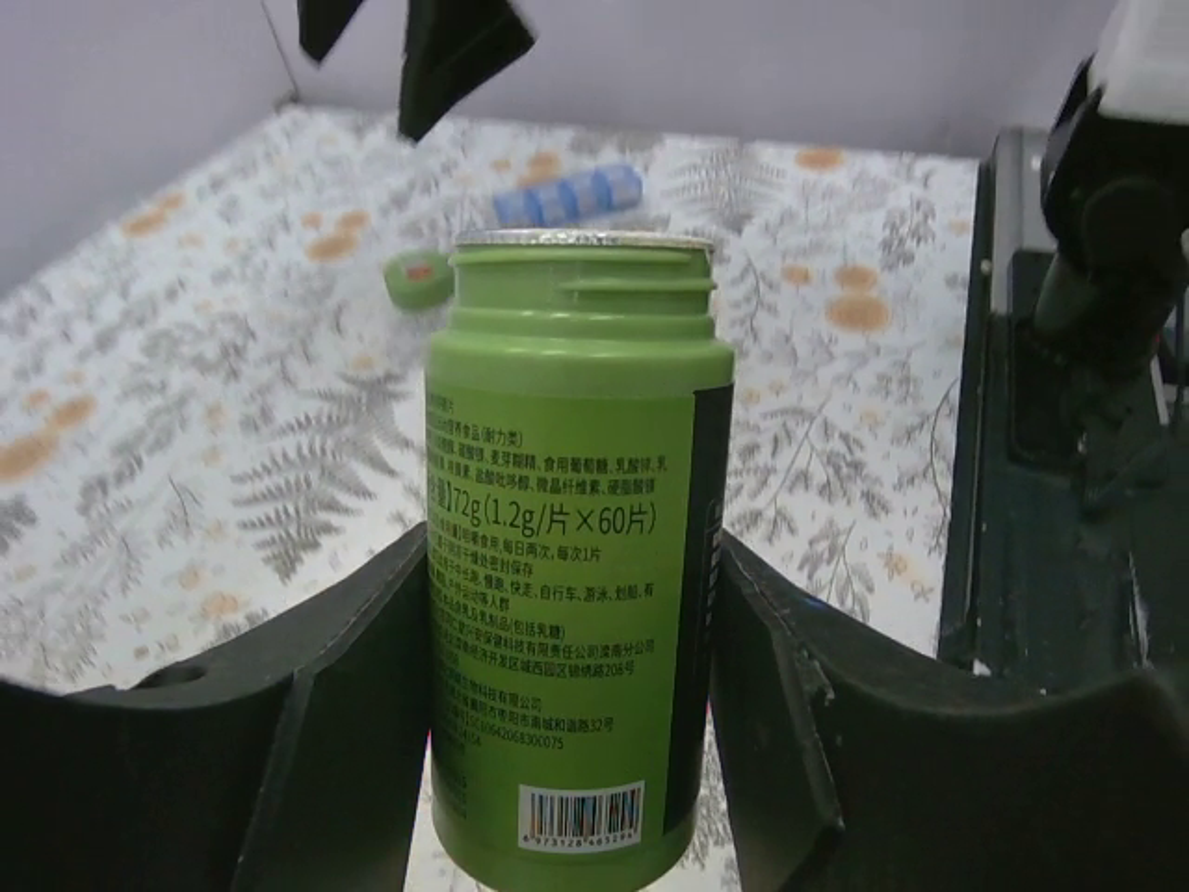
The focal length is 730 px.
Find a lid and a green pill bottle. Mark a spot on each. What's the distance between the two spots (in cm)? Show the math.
Lid: pixel (418, 277), depth ≈ 50.8 cm
Green pill bottle: pixel (580, 376), depth ≈ 9.4 cm
Difference across the image ≈ 15.8 cm
Depth difference = 50.8 − 9.4 = 41.4 cm
Straight-line distance = √(difference across the image² + depth difference²) = √(15.8² + 41.4²) = 44.3 cm
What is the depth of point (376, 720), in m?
0.098
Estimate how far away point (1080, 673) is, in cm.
29.5
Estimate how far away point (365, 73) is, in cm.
78.9
